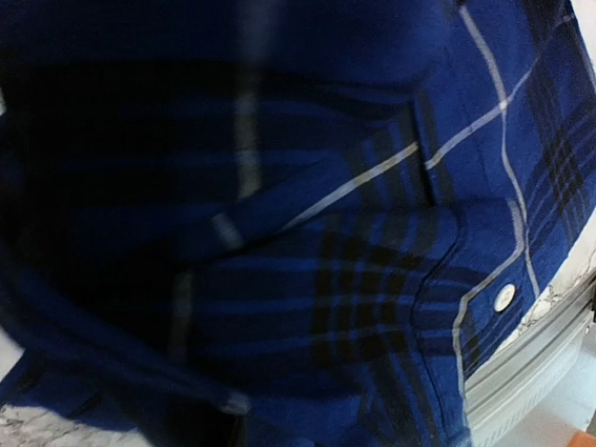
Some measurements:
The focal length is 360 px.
* **offset from gripper axis to the cloth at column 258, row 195:** left 0.01m; up 0.05m
* **the cloth offset from the jaw tips along pointing direction:** 0.03m
